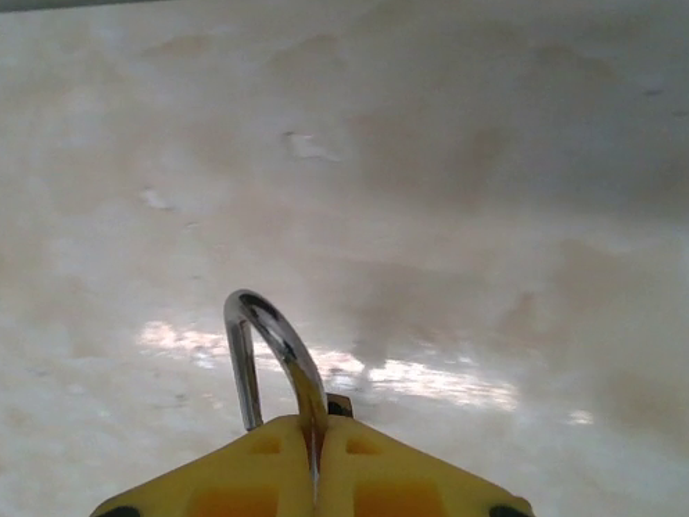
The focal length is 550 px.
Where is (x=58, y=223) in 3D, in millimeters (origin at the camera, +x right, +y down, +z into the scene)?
(-97, -12, 178)

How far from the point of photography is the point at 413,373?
166mm

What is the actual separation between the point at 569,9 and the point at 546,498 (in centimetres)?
13.7

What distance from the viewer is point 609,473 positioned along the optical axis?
6.38 inches

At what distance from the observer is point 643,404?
6.11 inches

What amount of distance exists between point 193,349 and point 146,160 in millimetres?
64

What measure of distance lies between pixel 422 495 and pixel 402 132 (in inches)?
3.97

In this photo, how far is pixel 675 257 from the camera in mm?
144

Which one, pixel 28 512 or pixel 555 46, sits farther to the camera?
pixel 28 512

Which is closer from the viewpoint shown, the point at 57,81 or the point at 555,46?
the point at 555,46

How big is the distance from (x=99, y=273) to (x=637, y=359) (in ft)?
0.542

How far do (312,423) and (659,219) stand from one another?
0.352 ft

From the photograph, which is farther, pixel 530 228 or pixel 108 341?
pixel 108 341

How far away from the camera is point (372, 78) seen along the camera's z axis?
14.7 cm

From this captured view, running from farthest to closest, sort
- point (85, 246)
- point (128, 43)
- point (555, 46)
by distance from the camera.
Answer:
point (85, 246) → point (128, 43) → point (555, 46)

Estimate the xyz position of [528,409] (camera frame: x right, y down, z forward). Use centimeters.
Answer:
(5.3, 4.3, 16.2)

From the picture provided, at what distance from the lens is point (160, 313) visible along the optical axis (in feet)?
0.585

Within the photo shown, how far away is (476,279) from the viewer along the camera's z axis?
0.155m

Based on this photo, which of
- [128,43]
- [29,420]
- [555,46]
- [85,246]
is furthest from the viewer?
[29,420]

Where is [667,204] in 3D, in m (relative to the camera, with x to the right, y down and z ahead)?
(0.081, -0.014, 0.141)

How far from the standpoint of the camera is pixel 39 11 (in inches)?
6.30

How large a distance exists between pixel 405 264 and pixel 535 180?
41 mm

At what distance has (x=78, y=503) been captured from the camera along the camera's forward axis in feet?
0.679
